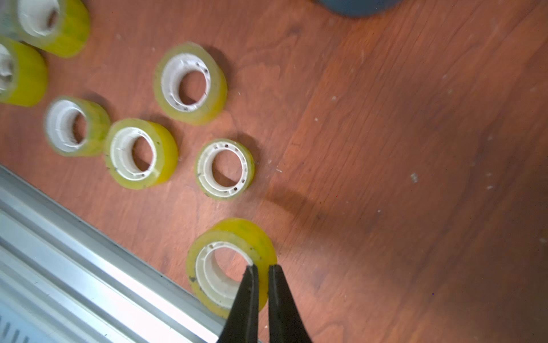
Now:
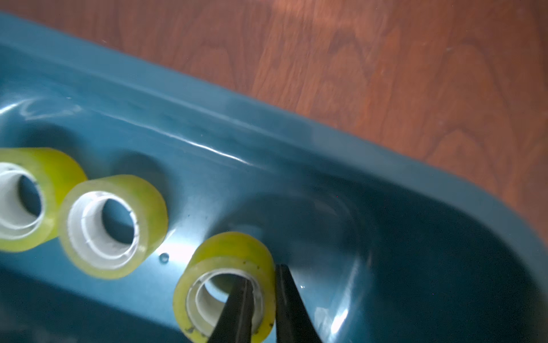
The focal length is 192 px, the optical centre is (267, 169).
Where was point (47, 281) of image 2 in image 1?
out of view
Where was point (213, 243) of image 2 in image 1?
moved
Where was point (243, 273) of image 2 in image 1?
moved
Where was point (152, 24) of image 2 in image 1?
out of view
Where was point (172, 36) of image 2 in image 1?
out of view
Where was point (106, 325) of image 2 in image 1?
out of view
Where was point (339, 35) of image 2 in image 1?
out of view
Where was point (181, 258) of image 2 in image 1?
out of view
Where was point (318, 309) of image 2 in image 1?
out of view
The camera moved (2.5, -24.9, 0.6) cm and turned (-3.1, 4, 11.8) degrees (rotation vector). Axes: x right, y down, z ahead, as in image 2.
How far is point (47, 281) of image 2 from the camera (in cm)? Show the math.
In image 1: out of view, so can't triangulate
Estimated depth: about 11.3 cm
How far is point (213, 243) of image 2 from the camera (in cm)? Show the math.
In image 1: it moved, so can't triangulate
Estimated depth: about 8.6 cm
